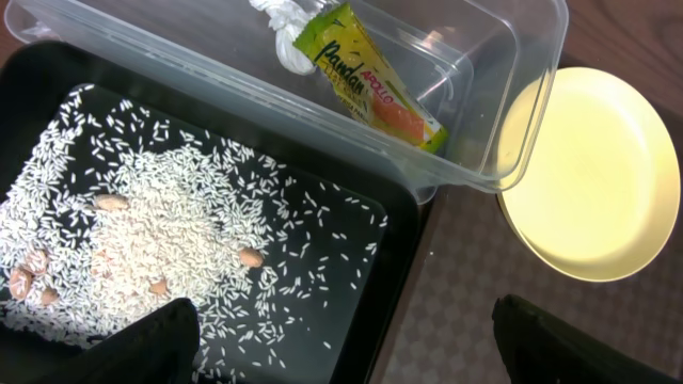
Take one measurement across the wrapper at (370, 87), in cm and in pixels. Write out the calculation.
Real size: about 4.4 cm
Endpoints: (346, 106), (393, 70)
Size in the image = sqrt((393 - 346)^2 + (106 - 70)^2) = 59 px
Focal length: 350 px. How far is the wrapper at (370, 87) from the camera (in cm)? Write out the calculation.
Distance from the camera = focal length * real size / size in the image = 350 * 4.4 / 59 = 26.1 cm
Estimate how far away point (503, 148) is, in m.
0.200
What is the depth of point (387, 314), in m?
0.249
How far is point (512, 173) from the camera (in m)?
0.185
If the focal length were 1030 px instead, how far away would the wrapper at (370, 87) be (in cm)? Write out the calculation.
Distance from the camera = focal length * real size / size in the image = 1030 * 4.4 / 59 = 76.8 cm
